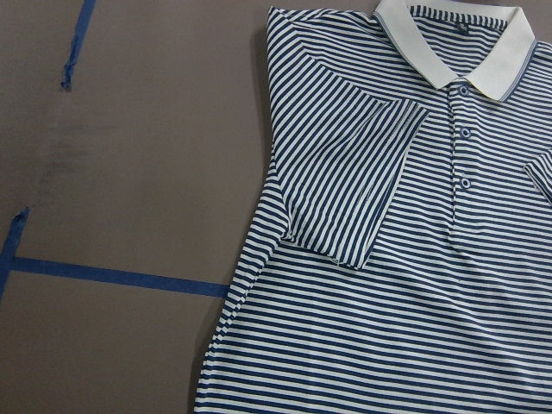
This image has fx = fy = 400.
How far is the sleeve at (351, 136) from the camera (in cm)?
37.5
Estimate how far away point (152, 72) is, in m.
0.355
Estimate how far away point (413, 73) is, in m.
0.407
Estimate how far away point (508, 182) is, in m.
0.385
